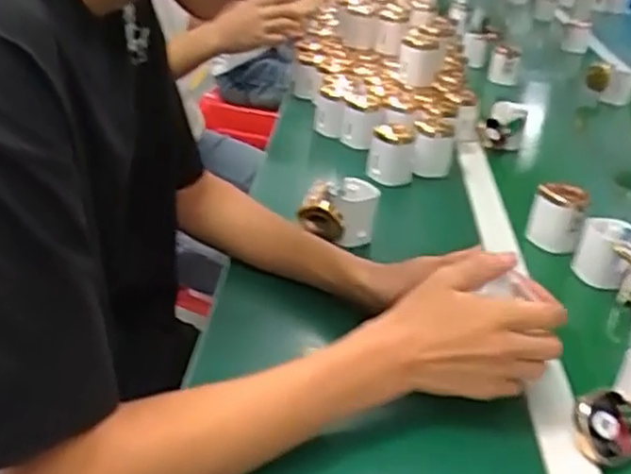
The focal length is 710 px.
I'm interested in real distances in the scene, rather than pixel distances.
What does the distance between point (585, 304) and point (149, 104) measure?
549 mm

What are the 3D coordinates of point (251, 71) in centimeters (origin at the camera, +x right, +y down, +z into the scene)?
(-18.7, -48.1, 204.7)

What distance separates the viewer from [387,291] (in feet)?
2.250

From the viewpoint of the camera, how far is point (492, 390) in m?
0.582

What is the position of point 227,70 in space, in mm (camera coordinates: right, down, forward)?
(-261, -496, 2095)

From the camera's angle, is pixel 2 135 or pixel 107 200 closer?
pixel 2 135

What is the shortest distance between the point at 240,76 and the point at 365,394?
166.7 cm

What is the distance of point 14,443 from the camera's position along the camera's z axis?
1.318 feet

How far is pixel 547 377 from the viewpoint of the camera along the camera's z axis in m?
0.588

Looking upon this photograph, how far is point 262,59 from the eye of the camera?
1.991 metres

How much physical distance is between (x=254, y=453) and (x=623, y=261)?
1.673ft

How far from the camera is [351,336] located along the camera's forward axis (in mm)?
558

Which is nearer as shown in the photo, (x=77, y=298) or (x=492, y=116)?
(x=77, y=298)

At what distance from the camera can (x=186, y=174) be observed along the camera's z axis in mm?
795

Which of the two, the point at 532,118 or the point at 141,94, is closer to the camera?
the point at 141,94

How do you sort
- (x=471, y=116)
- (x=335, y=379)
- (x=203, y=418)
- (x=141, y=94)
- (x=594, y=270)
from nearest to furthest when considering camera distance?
(x=203, y=418), (x=335, y=379), (x=141, y=94), (x=594, y=270), (x=471, y=116)

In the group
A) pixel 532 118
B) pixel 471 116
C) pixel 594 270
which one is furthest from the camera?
pixel 532 118

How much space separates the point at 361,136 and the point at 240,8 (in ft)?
1.024

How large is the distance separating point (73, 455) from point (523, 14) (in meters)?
2.507

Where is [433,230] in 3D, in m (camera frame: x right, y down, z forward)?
(0.181, -0.009, 1.094)

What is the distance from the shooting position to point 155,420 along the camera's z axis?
468 millimetres

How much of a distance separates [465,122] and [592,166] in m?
0.314

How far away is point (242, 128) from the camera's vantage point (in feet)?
7.298
